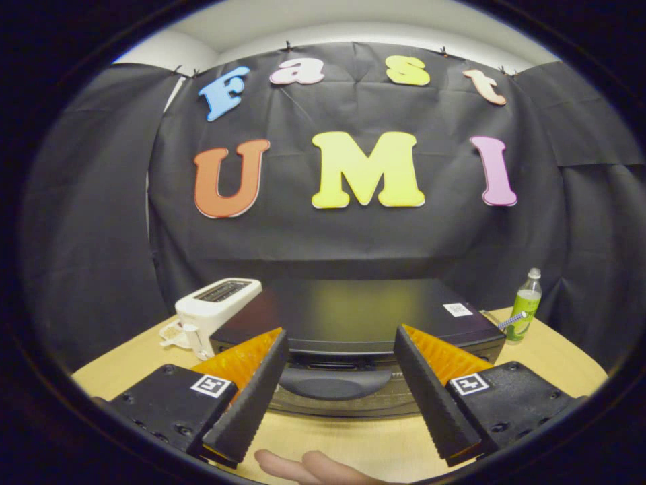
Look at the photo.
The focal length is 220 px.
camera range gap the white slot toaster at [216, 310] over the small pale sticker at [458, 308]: 0.094 meters
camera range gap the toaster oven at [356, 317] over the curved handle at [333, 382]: 0.112 meters
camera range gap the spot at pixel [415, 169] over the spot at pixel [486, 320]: 0.419 meters
